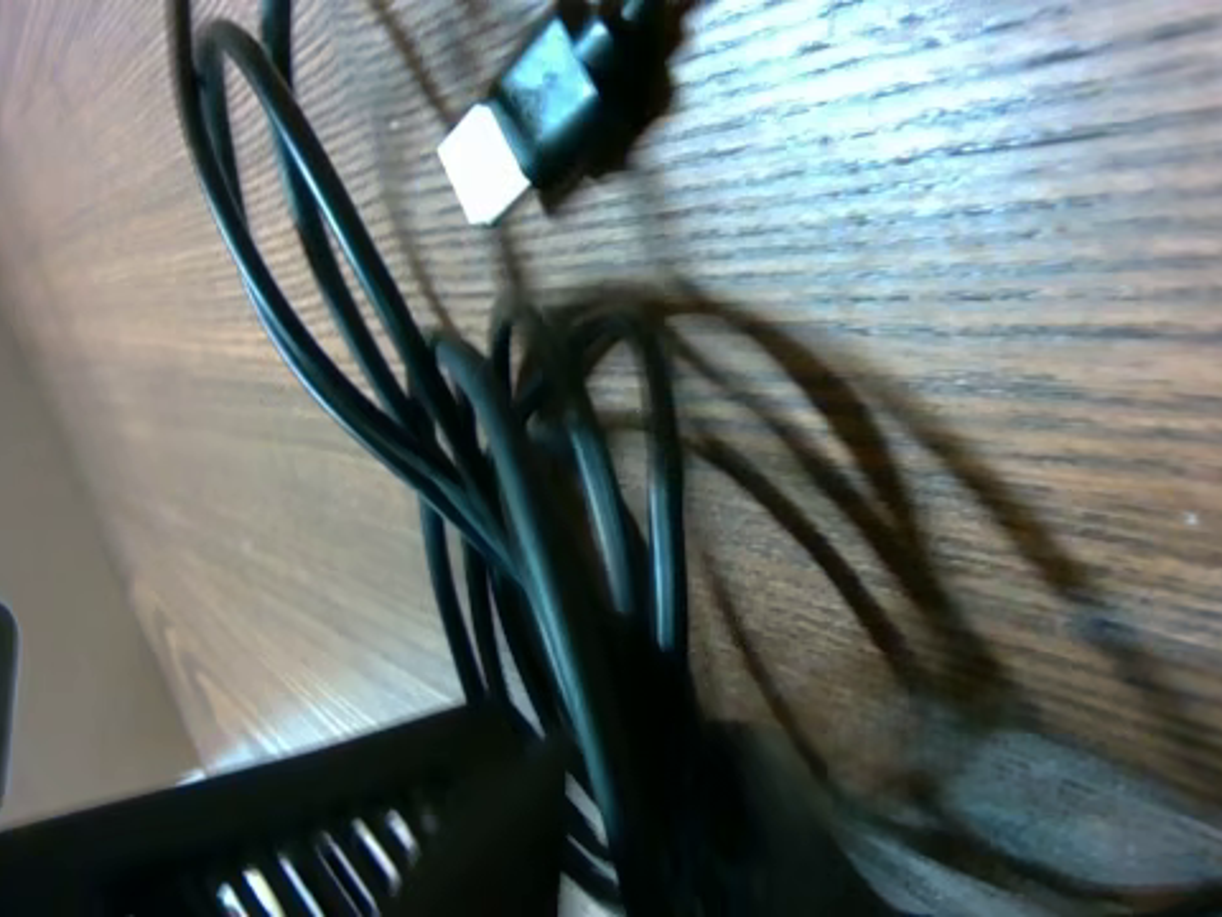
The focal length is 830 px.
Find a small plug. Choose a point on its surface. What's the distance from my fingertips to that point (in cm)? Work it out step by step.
Where the fingertips would meet: pixel (655, 759), depth ≈ 9.5 cm
Small plug: pixel (558, 118), depth ≈ 9.8 cm
Forward = object depth − fingertip depth = 9.8 − 9.5 = 0.3 cm
Right of the fingertips ≈ -1.1 cm
Down from the fingertips ≈ -7.5 cm
Total distance = √(forward² + right² + down²) = √(0.3² + (-1.1)² + (-7.5)²) = 7.6 cm
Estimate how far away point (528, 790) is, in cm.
7.4
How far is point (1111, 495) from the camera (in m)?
0.072
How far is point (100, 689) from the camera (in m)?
0.684
